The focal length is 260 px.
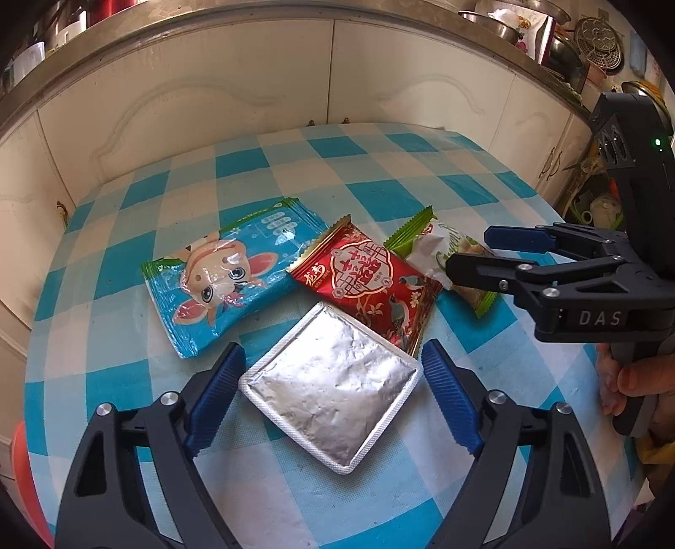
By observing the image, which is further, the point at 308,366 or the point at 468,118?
the point at 468,118

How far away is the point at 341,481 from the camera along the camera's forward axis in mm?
86

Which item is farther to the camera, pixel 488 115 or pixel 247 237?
pixel 488 115

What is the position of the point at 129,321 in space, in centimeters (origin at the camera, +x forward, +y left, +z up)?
(12.3, 12.7, -2.8)

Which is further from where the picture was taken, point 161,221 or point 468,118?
point 468,118

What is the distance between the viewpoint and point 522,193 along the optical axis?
26.2cm

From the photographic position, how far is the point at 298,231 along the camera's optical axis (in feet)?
0.528

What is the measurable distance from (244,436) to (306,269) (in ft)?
0.298

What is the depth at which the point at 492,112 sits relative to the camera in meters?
0.385

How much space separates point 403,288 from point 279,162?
18.9 centimetres

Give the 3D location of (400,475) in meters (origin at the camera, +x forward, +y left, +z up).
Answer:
(0.088, -0.030, -0.089)

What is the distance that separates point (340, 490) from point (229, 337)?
0.093 metres

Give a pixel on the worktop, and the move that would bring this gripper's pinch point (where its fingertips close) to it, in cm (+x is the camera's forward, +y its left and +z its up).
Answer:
[379, 186], offset (9.5, -4.2, 11.8)

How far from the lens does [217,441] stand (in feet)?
0.302

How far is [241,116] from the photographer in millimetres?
268

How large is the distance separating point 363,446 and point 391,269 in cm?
8.9

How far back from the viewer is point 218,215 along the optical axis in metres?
0.187

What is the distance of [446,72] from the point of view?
296mm
